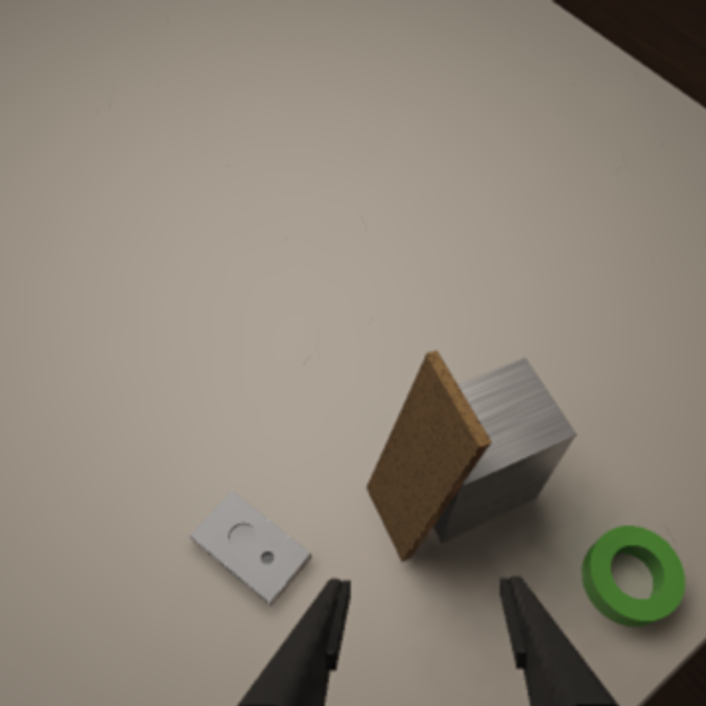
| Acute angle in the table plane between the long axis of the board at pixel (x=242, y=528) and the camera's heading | 50° |
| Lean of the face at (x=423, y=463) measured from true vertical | 12° |
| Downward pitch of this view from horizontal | 58° |
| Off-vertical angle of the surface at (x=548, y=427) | 90° |
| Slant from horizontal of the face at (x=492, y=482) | 89° |
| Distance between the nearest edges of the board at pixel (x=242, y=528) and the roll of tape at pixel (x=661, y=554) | 16.6 centimetres |
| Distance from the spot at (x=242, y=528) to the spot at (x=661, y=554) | 25.4 centimetres |
